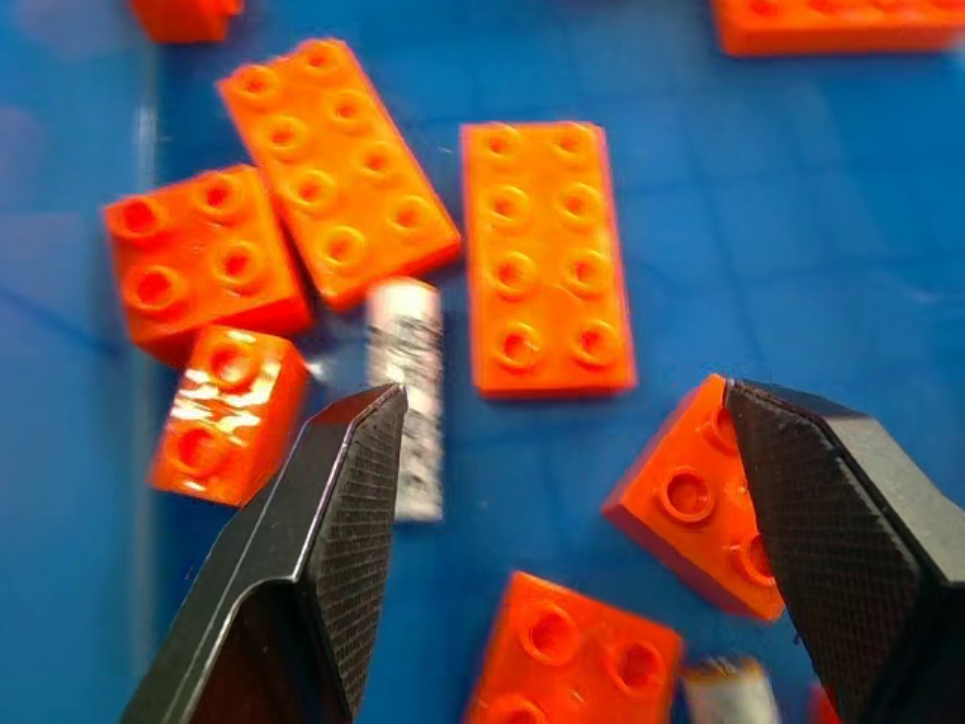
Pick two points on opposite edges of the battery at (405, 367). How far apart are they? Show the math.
Actual size: about 4.9 cm
Opposite edges: (403, 279), (409, 519)
Size in pixels = sqrt((409 - 403)^2 + (519 - 279)^2) = 240 px
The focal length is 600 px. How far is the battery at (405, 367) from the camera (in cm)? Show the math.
Distance from the camera = focal length * actual size / size in pixels = 600 * 4.9 / 240 = 12.2 cm
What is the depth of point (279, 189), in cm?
13.0
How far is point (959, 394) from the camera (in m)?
0.13
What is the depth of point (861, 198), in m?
0.15
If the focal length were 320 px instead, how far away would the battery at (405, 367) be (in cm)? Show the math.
Distance from the camera = focal length * actual size / size in pixels = 320 * 4.9 / 240 = 6.5 cm
